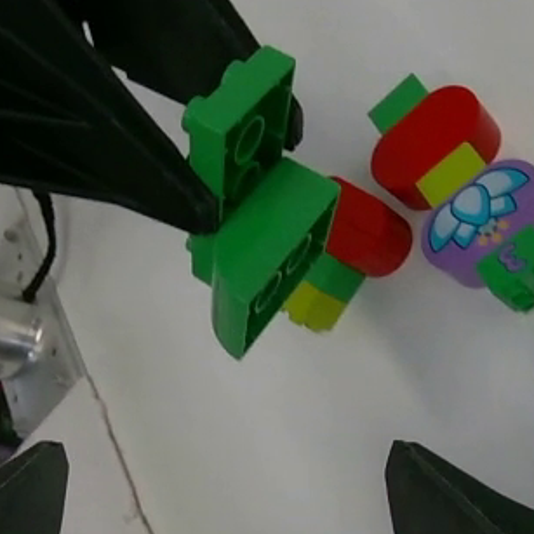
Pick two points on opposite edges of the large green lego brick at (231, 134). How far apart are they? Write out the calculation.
Physical size ≈ 3.5 cm
Edges: (197, 171), (293, 68)
Apparent size = √((293 − 197)² + (171 − 68)²) = 141 px
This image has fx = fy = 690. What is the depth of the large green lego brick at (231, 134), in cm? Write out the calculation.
Distance = focal length × physical size ÷ apparent size = 690 × 3.5 ÷ 141 = 17.1 cm
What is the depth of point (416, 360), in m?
0.363
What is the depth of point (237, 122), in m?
0.157
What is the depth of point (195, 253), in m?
0.189
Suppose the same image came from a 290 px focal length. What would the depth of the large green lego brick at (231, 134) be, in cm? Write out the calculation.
Distance = focal length × physical size ÷ apparent size = 290 × 3.5 ÷ 141 = 7.2 cm
